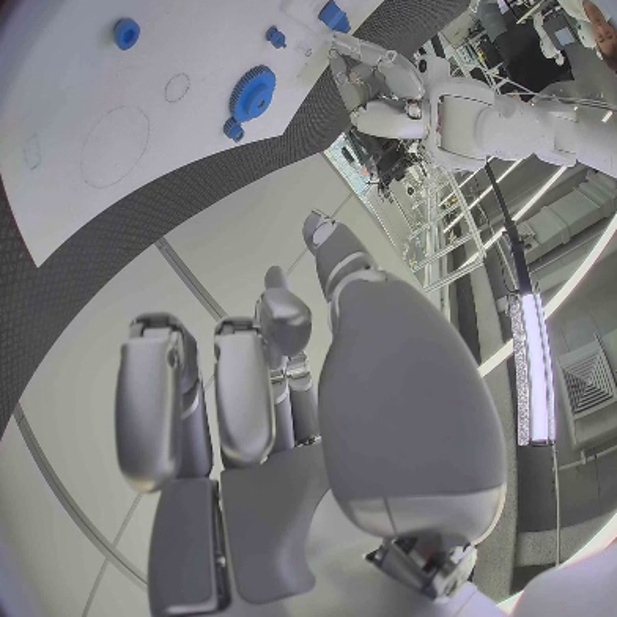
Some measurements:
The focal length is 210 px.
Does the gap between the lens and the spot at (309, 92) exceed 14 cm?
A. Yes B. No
A. Yes
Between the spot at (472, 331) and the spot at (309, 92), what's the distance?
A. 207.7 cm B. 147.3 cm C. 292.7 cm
C. 292.7 cm
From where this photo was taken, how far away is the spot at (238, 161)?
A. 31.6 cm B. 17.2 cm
A. 31.6 cm
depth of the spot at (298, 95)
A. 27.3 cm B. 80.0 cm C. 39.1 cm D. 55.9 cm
A. 27.3 cm
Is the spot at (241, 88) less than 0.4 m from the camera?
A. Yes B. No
A. Yes
